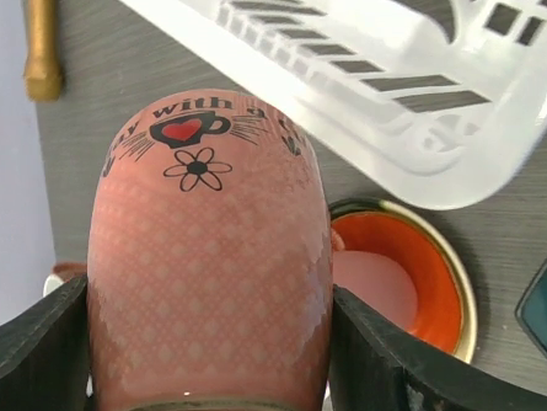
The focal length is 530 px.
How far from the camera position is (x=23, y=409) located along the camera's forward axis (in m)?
0.09

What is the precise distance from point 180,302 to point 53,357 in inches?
1.14

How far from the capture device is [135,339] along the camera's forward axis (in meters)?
0.10

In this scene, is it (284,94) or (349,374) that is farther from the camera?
(284,94)

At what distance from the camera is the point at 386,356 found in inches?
3.73

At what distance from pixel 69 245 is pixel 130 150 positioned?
2.199 ft

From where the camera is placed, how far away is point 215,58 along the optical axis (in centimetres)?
26.1

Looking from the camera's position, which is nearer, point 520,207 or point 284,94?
point 284,94

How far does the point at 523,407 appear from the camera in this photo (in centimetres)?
6.7

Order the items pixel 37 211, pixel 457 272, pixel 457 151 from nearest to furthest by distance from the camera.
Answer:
pixel 457 151 < pixel 457 272 < pixel 37 211

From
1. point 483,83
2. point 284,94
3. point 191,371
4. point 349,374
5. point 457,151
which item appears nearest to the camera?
point 191,371

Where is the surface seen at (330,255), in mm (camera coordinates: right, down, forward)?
(13, 12, 130)

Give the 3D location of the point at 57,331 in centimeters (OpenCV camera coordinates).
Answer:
(-4.5, 2.6, 10.5)

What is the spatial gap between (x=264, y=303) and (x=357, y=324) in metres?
0.02

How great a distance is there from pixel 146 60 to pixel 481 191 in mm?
441

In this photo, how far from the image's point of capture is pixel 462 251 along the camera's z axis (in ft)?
1.13

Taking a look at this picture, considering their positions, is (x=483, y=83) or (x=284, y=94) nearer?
(x=284, y=94)

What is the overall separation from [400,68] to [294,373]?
21.6cm

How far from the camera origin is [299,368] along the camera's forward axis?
0.10 metres

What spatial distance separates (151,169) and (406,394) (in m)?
0.07

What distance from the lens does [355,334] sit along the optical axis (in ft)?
0.38

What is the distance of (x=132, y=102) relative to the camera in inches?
22.70

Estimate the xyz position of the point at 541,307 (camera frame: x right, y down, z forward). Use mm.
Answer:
(141, 54, 293)
